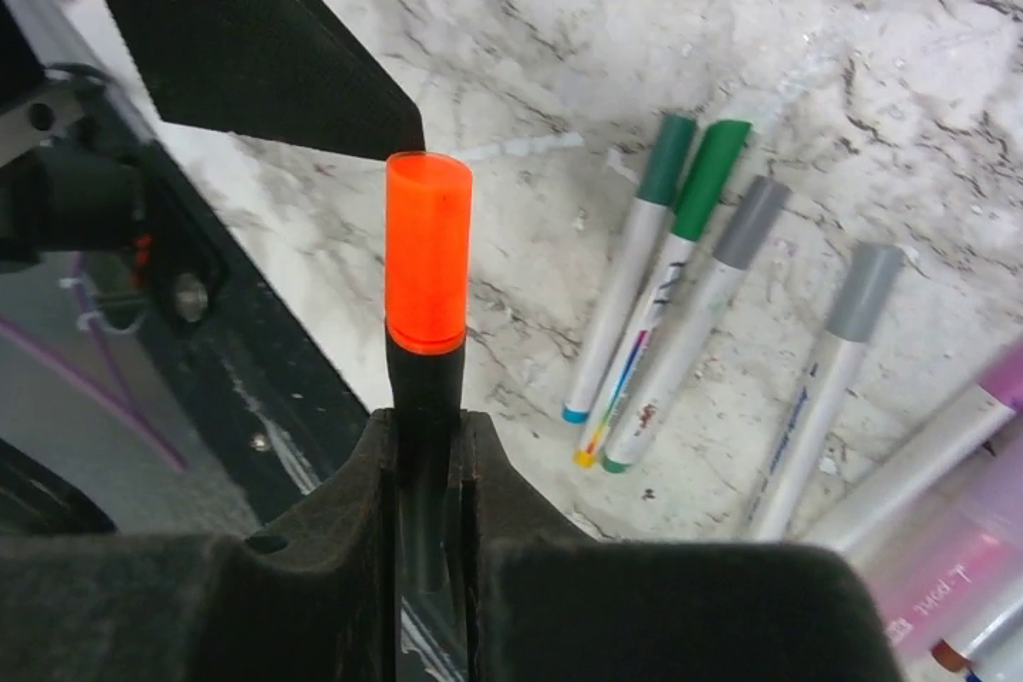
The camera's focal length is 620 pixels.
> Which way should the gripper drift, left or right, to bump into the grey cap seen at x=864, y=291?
right
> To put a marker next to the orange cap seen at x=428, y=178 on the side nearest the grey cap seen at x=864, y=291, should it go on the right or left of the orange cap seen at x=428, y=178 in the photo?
right
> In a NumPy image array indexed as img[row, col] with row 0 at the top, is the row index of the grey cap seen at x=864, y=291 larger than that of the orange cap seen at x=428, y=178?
yes
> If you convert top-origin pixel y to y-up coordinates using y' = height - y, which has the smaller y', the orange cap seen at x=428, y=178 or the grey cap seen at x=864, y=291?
the grey cap
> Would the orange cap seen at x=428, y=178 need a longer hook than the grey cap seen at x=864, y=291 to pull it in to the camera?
no
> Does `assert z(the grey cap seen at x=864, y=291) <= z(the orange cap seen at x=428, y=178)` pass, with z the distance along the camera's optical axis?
no
